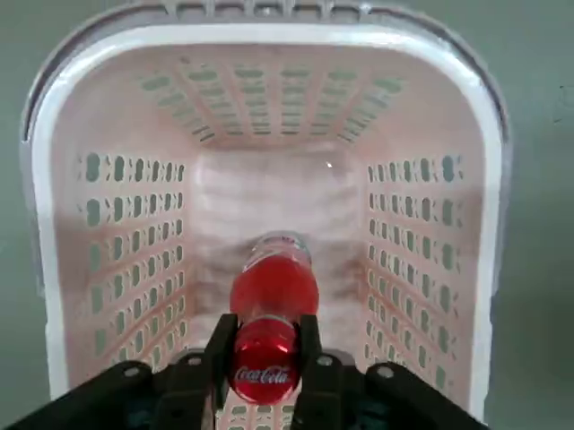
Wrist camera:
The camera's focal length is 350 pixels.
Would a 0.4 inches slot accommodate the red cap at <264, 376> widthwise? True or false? False.
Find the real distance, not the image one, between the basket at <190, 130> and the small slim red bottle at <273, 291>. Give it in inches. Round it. About 5 inches.
